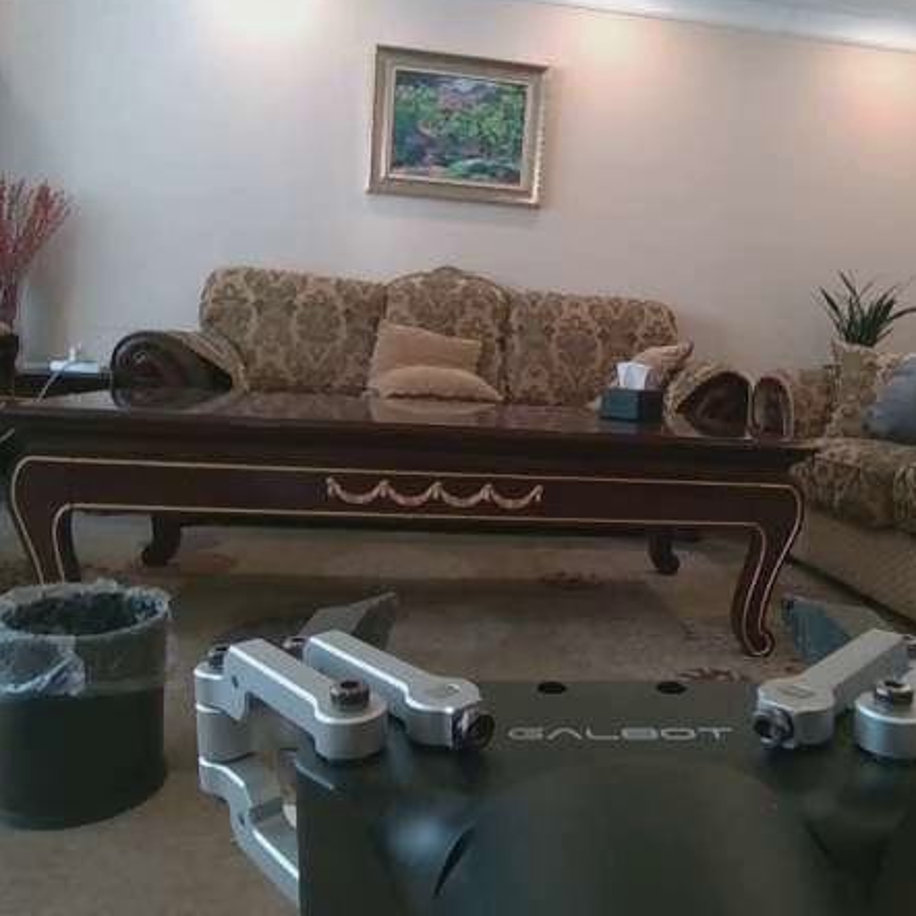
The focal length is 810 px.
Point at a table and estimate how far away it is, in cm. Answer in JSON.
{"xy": [398, 456], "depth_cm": 170.9}
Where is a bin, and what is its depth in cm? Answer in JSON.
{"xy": [77, 699], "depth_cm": 107.0}
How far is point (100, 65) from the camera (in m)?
3.478
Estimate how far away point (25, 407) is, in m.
1.544
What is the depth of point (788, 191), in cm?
400.5
